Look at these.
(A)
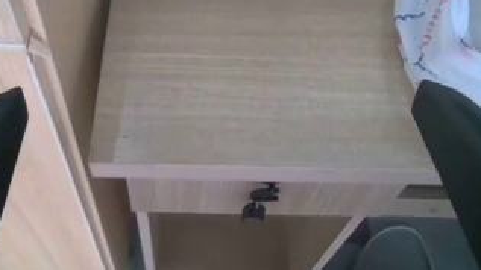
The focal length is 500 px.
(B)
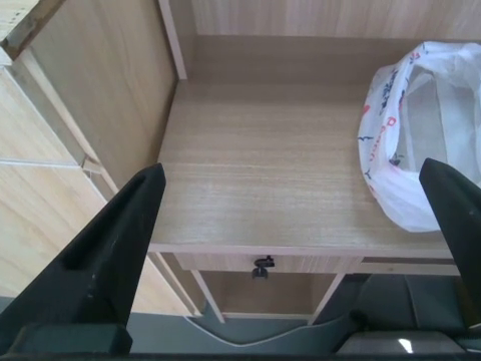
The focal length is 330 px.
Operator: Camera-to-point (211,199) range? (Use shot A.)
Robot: Roughly 20.7 inches.
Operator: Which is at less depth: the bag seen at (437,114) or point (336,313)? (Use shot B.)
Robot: The bag seen at (437,114).
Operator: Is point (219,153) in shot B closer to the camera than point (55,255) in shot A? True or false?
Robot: True.
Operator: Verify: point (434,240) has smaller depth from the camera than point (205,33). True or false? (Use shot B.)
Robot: True.
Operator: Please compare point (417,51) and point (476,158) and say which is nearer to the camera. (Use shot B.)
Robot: Point (476,158).
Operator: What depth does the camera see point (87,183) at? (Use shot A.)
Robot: Roughly 22.3 inches.
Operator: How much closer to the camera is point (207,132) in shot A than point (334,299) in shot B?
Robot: 22.2 inches.
